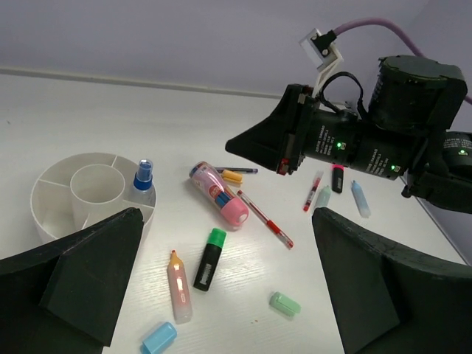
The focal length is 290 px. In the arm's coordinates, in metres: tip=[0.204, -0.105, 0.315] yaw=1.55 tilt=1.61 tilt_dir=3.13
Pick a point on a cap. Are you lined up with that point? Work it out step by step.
Cap: at (159, 341)
Where the gripper would land, going straight down: (157, 340)
Error right in the picture ≈ 0.003 m
Error up in the picture ≈ 0.000 m
Picture right, in the arm's axes = (cos(yaw), sin(yaw)) = (cos(1.55), sin(1.55)) = (0.021, 1.000)
Picture up, in the arm's axes = (-sin(yaw), cos(yaw)) = (-1.000, 0.021)
Move = error right * picture right + error up * picture up = 0.003 * (0.021, 1.000) + 0.000 * (-1.000, 0.021) = (0.000, 0.003) m
New position = tip + move = (0.204, -0.105) + (0.000, 0.003) = (0.204, -0.102) m
Length of the move = sqrt(0.000^2 + 0.003^2) = 0.003 m
Lined up (within 0.02 m)? 0.003 < 0.02, so yes
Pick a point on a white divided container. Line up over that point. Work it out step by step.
White divided container: at (100, 177)
Where the gripper would land, going straight down: (157, 340)
Error right in the picture ≈ -0.112 m
Error up in the picture ≈ 0.163 m
Picture right, in the arm's axes = (cos(yaw), sin(yaw)) = (cos(1.55), sin(1.55)) = (0.021, 1.000)
Picture up, in the arm's axes = (-sin(yaw), cos(yaw)) = (-1.000, 0.021)
Move = error right * picture right + error up * picture up = -0.112 * (0.021, 1.000) + 0.163 * (-1.000, 0.021) = (-0.165, -0.109) m
New position = tip + move = (0.204, -0.105) + (-0.165, -0.109) = (0.039, -0.214) m
Length of the move = sqrt((-0.165)^2 + (-0.109)^2) = 0.198 m
Already lined up (within 0.02 m)? 0.198 >= 0.02, so no
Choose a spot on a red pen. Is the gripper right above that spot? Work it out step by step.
Red pen: at (282, 236)
Where the gripper would land, going straight down: (157, 340)
Error right in the picture ≈ 0.199 m
Error up in the picture ≈ 0.192 m
Picture right, in the arm's axes = (cos(yaw), sin(yaw)) = (cos(1.55), sin(1.55)) = (0.021, 1.000)
Picture up, in the arm's axes = (-sin(yaw), cos(yaw)) = (-1.000, 0.021)
Move = error right * picture right + error up * picture up = 0.199 * (0.021, 1.000) + 0.192 * (-1.000, 0.021) = (-0.188, 0.203) m
New position = tip + move = (0.204, -0.105) + (-0.188, 0.203) = (0.016, 0.098) m
Length of the move = sqrt((-0.188)^2 + 0.203^2) = 0.277 m
Lined up (within 0.02 m)? 0.277 >= 0.02, so no
